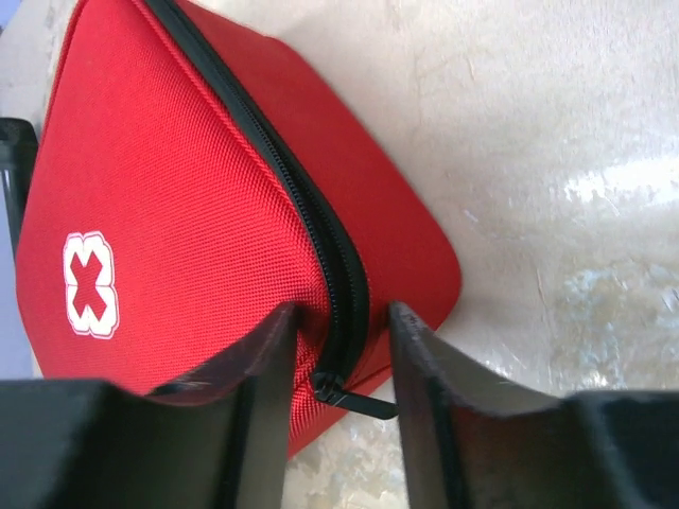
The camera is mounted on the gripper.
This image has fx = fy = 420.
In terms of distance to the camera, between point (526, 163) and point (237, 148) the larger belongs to point (526, 163).
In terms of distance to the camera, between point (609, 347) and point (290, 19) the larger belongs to point (290, 19).
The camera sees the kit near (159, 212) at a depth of 18 cm.
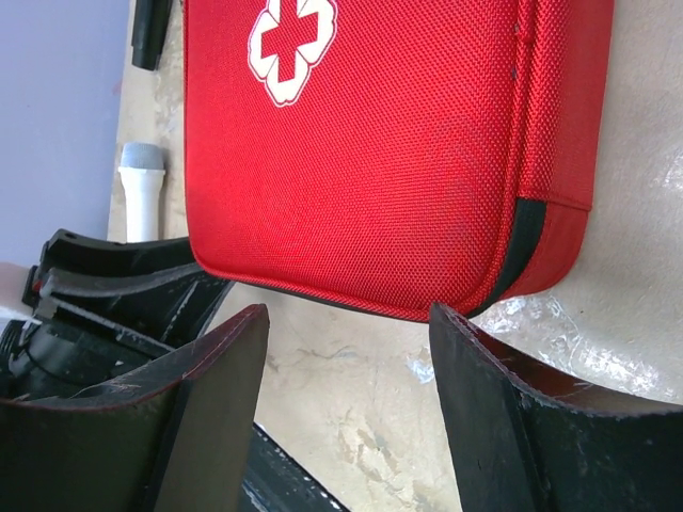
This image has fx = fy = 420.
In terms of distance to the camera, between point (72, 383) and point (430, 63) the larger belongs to point (72, 383).
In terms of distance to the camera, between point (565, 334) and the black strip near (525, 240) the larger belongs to point (565, 334).
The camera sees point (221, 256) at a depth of 25 cm.
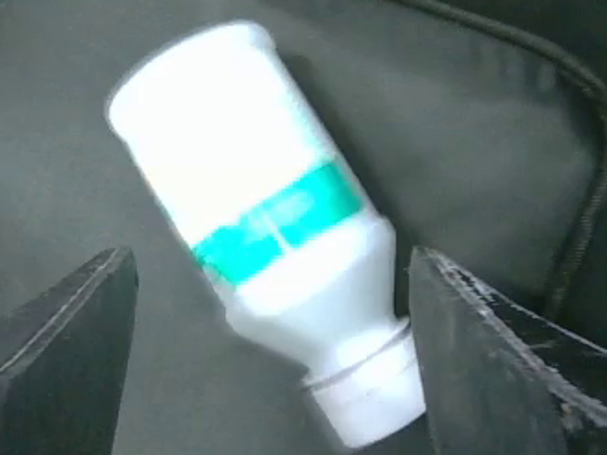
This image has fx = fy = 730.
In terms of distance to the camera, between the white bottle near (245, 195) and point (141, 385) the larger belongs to point (141, 385).
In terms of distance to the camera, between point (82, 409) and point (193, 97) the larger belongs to point (193, 97).
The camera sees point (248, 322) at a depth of 17 cm.
